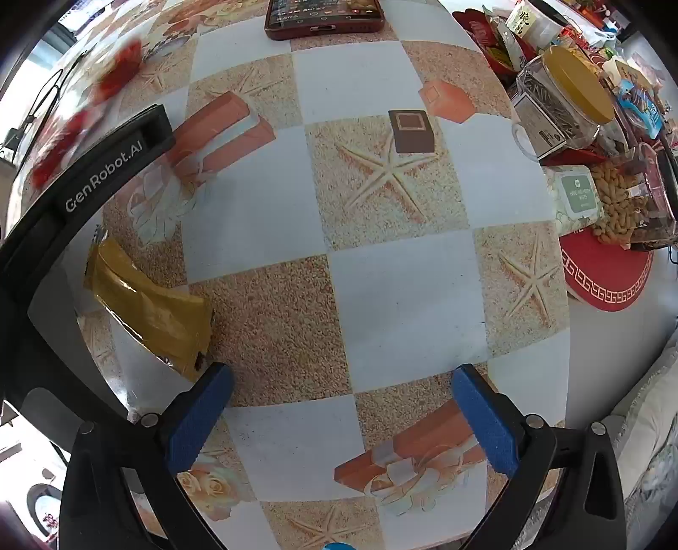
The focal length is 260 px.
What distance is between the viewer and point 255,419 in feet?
0.379

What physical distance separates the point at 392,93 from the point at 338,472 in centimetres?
21.5

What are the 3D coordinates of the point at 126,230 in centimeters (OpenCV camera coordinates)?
(-13.1, -3.0, 12.1)

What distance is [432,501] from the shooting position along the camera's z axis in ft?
0.366

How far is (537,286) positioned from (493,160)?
0.076m

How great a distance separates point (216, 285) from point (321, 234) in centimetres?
5.7

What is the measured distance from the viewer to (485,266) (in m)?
0.118

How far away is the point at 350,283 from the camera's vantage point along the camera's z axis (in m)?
0.118

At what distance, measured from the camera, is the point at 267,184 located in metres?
0.121

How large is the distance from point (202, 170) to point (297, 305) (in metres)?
0.091

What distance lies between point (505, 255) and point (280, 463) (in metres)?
0.167

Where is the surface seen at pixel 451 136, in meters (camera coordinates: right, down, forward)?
(0.062, -0.078, 0.121)

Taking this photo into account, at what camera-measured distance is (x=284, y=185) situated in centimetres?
12.1

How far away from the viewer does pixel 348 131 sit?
121 millimetres

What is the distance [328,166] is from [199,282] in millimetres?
86

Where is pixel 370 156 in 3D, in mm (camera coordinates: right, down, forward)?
(16, -59, 121)

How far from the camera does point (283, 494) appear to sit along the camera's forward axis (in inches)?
4.45

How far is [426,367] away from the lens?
0.383 feet
